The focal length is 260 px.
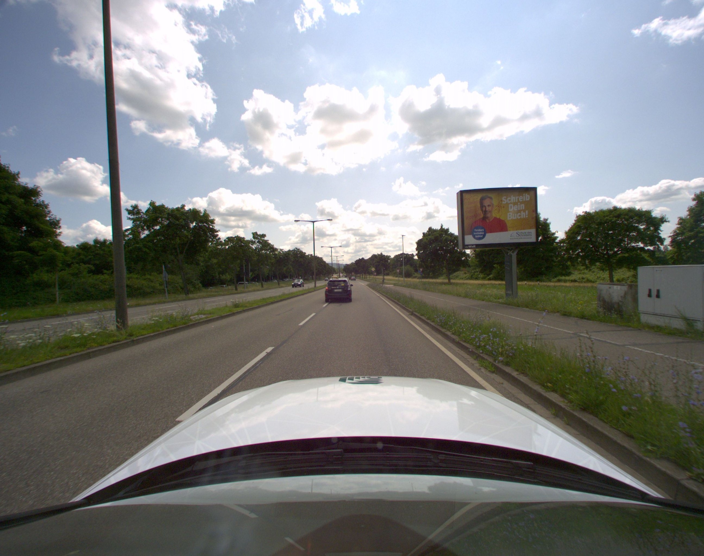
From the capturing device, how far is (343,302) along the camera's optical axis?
16547 millimetres

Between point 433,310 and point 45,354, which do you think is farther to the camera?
point 433,310

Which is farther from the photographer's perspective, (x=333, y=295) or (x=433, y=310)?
(x=333, y=295)

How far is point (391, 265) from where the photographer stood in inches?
2808

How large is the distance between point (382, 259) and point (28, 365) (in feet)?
221

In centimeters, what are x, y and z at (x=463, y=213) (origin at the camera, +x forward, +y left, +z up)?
(1266, -513, 297)

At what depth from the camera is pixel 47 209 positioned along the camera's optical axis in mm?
21423

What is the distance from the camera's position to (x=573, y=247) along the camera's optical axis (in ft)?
114

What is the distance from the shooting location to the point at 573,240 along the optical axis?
34832 millimetres

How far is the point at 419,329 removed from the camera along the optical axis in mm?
7750

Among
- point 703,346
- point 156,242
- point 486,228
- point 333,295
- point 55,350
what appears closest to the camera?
point 703,346

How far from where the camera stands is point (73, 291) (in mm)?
23241

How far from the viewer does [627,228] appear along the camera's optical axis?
32.1m

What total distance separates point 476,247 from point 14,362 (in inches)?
568

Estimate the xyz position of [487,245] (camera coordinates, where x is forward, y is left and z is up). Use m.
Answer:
(12.55, -6.23, 1.44)

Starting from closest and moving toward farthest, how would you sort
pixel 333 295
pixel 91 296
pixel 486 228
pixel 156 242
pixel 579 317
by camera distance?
pixel 579 317 < pixel 486 228 < pixel 333 295 < pixel 91 296 < pixel 156 242

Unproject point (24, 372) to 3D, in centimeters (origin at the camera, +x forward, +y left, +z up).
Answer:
(421, 531, -151)

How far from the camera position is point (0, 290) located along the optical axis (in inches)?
727

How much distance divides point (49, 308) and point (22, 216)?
24.4 feet

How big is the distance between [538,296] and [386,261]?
199 ft

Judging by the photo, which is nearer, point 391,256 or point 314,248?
point 314,248

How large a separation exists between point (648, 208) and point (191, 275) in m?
61.7

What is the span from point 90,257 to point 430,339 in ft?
166
